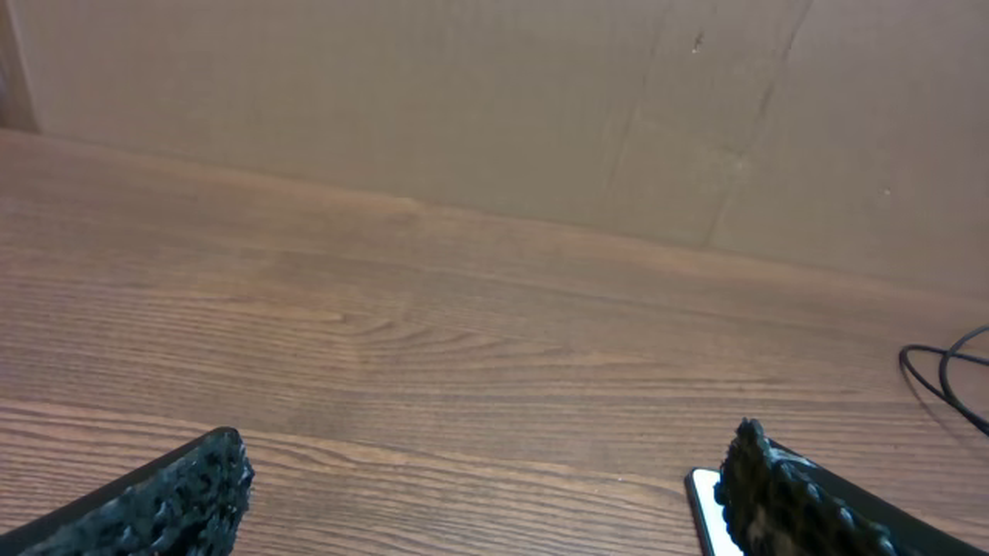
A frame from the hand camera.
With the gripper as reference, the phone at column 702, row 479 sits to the right.
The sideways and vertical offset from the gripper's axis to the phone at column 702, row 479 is 12.7 cm to the right and 17.2 cm down.
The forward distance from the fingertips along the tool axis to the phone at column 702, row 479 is 15.0 cm.
